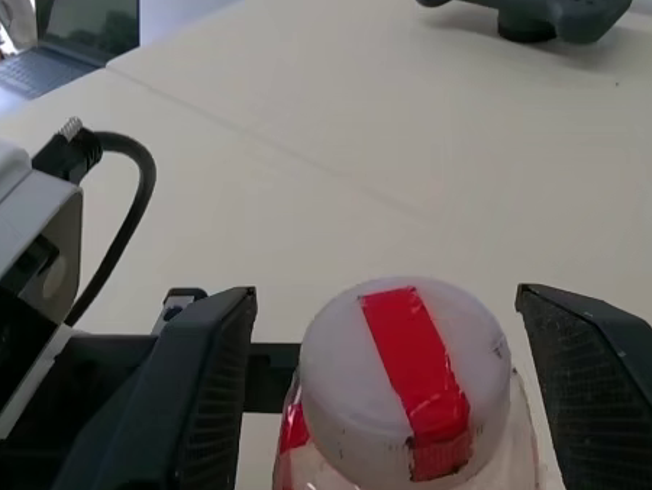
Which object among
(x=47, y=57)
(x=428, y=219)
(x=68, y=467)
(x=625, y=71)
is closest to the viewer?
(x=68, y=467)

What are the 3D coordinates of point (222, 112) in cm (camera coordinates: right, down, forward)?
(-9.5, -12.2, 52.7)

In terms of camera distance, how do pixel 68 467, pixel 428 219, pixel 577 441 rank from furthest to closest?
pixel 428 219 > pixel 577 441 > pixel 68 467

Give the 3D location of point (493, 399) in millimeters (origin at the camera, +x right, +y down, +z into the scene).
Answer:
(26, 24, 88)

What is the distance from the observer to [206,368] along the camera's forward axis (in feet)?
0.23

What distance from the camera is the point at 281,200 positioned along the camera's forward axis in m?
0.41

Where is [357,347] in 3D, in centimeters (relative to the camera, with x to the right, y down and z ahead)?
(0.5, 1.7, 9.6)

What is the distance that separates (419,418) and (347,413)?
0.01m

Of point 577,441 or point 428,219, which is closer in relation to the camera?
point 577,441

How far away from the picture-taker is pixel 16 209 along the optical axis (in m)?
0.11

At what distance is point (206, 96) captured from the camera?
21.85 inches

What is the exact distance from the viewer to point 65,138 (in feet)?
0.43

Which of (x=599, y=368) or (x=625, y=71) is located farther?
(x=625, y=71)

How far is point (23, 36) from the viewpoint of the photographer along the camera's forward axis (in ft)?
3.57

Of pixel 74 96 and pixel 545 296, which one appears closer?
pixel 545 296

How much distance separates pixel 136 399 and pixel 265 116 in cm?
46.5

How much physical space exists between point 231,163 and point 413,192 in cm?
15.1

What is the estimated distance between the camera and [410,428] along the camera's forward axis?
0.280 feet

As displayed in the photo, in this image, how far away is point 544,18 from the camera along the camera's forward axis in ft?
1.65

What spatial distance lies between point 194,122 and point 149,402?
482 mm

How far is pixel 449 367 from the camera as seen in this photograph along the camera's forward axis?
90mm

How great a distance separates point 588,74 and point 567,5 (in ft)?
0.21

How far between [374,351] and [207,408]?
0.03 meters
